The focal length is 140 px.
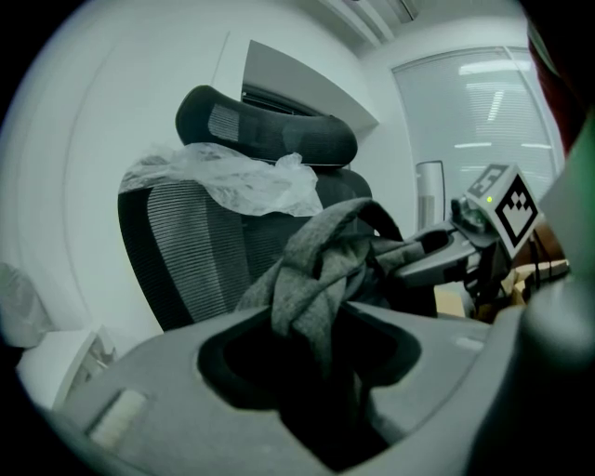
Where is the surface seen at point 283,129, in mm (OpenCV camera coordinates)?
(-40, -225, 251)

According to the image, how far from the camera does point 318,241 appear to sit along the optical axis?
102 millimetres

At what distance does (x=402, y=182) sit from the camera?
96.4 cm

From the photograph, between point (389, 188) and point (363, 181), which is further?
point (389, 188)

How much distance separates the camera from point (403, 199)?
988 mm

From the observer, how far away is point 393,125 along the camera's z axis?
0.88m

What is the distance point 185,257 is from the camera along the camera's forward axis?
15.3 centimetres

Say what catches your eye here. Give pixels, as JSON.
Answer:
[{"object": "bag", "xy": [321, 271]}]

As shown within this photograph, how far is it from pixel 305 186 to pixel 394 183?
1.14 metres

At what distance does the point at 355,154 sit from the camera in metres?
0.30

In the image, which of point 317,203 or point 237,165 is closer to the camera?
point 237,165

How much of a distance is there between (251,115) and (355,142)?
238 millimetres

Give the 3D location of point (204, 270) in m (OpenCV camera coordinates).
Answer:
(-0.132, 0.046, 0.166)

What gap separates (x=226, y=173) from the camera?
0.18 m

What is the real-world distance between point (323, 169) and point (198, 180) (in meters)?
0.25

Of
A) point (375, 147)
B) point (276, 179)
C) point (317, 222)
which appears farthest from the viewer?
point (375, 147)

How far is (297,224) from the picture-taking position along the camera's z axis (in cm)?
24.1

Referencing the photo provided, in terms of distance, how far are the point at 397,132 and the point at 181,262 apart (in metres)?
1.51
